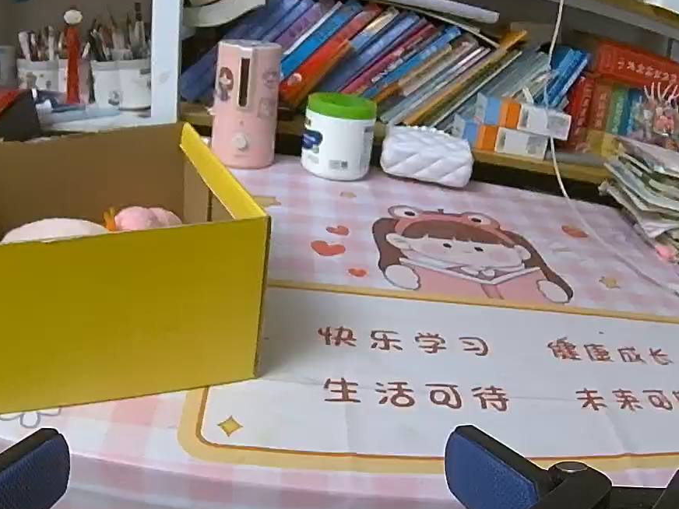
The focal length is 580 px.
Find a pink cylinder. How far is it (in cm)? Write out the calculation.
Location: (246, 103)
Opposite edges: (213, 102), (277, 107)
Size in pixels = √((277 − 213)² + (107 − 102)²) = 64 px
True size ≈ 8.5 cm
Distance from the camera = focal length × true size / size in pixels = 580 × 8.5 / 64 = 77.0 cm
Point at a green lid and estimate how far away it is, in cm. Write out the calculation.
Location: (340, 107)
Opposite edges: (308, 100), (375, 112)
Size in pixels = √((375 − 308)² + (112 − 100)²) = 68 px
True size ≈ 9.0 cm
Distance from the camera = focal length × true size / size in pixels = 580 × 9.0 / 68 = 76.8 cm
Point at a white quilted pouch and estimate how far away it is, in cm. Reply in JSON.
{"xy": [427, 156], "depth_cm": 76.1}
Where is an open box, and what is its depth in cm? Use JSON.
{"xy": [71, 316], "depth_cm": 32.5}
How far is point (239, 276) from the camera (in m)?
0.35
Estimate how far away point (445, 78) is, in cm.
85.1
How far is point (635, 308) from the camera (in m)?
0.53
